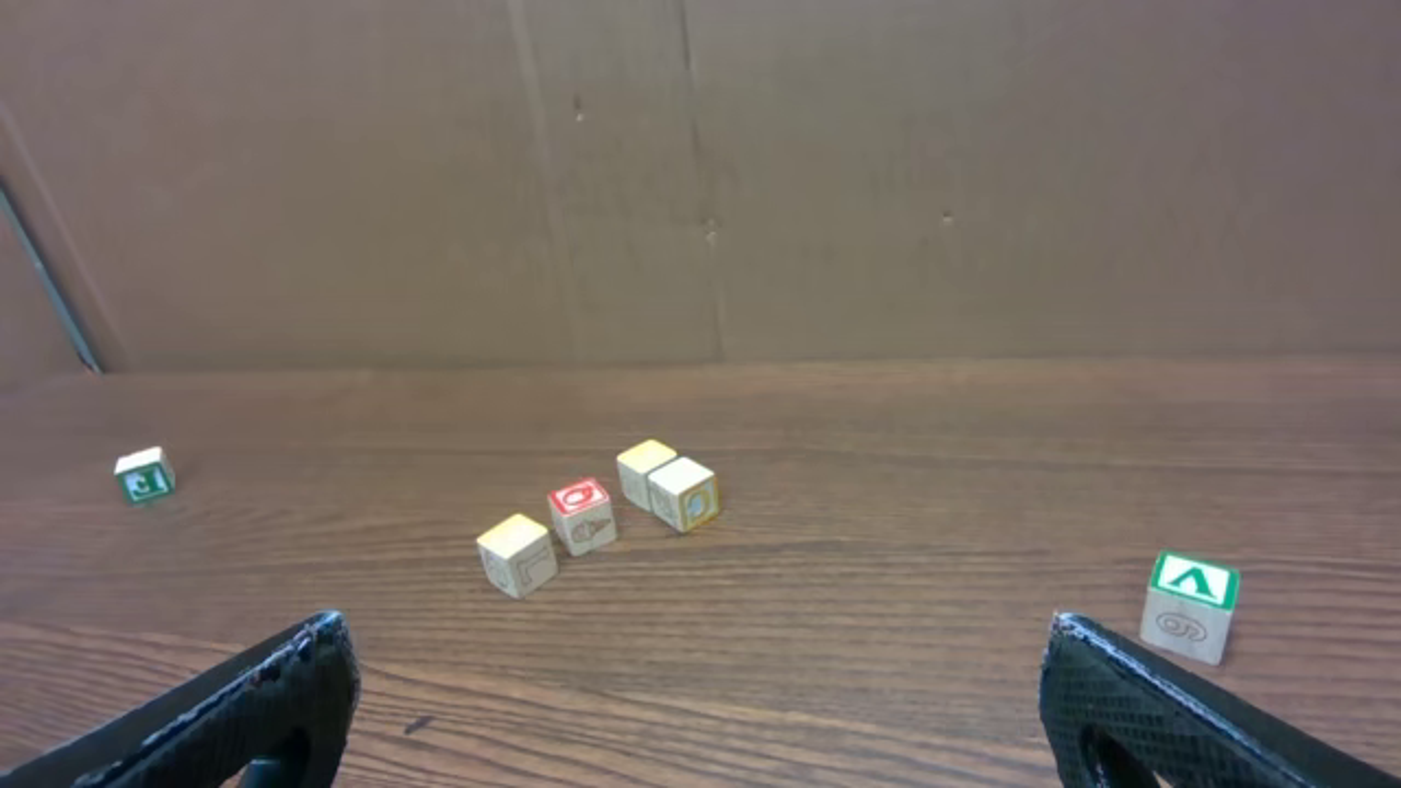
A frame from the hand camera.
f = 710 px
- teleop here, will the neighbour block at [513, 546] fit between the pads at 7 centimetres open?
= Yes
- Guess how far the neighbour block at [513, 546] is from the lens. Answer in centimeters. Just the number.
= 38.2
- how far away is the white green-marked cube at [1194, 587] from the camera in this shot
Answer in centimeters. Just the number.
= 28.8
